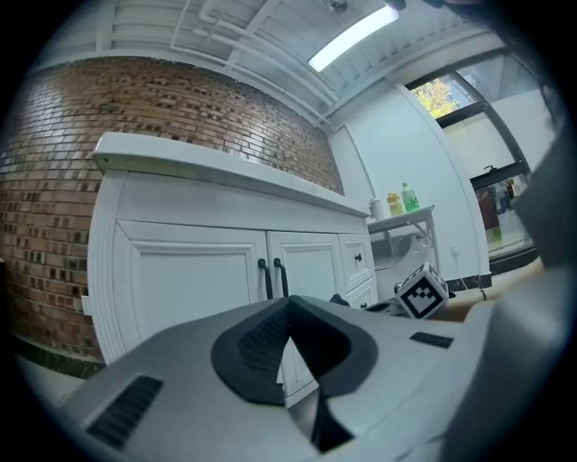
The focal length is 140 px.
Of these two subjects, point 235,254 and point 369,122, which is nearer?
point 235,254

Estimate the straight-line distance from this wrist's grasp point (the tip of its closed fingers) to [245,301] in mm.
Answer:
193

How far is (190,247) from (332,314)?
0.792ft

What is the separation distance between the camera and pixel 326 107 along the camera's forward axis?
1851 millimetres

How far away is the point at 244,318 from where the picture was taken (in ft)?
0.23

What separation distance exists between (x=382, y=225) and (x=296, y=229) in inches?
34.77

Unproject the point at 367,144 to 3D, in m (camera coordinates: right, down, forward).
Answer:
(1.135, -1.180, 1.575)

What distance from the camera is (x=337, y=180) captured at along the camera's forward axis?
1797 mm

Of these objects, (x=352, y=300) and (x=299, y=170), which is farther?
(x=299, y=170)

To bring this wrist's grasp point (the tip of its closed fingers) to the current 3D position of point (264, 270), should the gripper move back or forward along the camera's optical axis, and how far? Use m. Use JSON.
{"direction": "forward", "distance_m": 0.169}

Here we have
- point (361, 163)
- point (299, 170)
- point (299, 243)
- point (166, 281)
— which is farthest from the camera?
point (361, 163)

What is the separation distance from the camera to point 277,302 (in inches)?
3.75

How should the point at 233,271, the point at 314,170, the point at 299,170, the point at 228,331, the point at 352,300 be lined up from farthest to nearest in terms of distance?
the point at 314,170
the point at 299,170
the point at 352,300
the point at 233,271
the point at 228,331

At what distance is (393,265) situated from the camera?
2.661 ft

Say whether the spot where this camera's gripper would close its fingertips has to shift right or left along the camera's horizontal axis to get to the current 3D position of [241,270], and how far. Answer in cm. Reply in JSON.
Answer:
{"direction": "left", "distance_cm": 10.1}

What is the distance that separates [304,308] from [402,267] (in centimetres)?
107.2

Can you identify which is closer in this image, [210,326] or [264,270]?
[210,326]

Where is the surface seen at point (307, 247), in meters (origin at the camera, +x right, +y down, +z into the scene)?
(0.061, 0.055, 0.388)

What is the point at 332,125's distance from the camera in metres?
1.96

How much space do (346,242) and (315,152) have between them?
1.48 meters

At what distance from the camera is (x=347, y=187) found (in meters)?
1.80

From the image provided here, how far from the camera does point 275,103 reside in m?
1.38

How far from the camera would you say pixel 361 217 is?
69.4cm

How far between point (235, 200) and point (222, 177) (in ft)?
0.19

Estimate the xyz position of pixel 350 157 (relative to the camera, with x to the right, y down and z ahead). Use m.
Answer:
(0.937, -1.051, 1.771)

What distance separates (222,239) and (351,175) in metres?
2.00

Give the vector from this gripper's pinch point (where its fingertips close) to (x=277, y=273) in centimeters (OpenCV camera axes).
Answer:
(-3.0, 5.2, 19.6)
